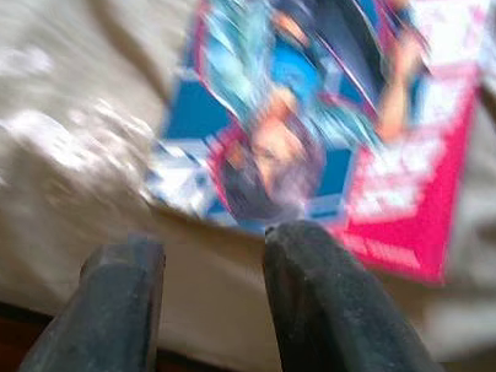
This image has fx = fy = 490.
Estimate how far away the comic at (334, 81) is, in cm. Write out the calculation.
Real span ≈ 14.6 cm
Edges: (184, 53), (471, 107)
Span in the image = √((471 − 184)² + (107 − 53)²) = 292 px
Distance = focal length × real span ÷ span in the image = 490 × 14.6 ÷ 292 = 24.5 cm
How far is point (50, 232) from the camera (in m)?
0.254
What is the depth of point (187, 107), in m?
0.239
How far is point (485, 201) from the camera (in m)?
0.245
